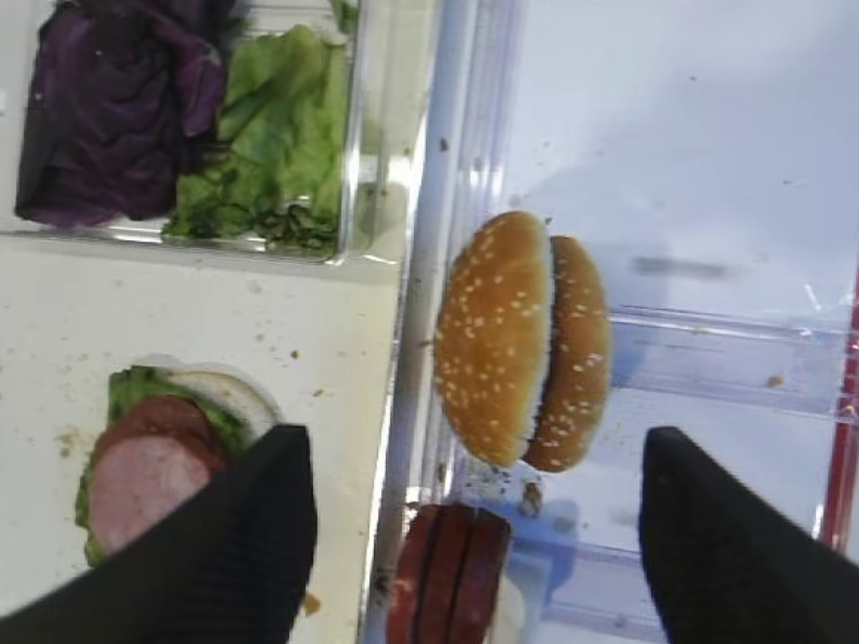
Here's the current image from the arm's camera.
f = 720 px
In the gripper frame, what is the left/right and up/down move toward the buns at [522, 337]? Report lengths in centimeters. Right by 1.5cm, down by 2.7cm.
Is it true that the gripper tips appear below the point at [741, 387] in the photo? Yes.
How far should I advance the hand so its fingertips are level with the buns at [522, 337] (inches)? 4.3in.
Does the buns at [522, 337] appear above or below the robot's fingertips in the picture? Above.
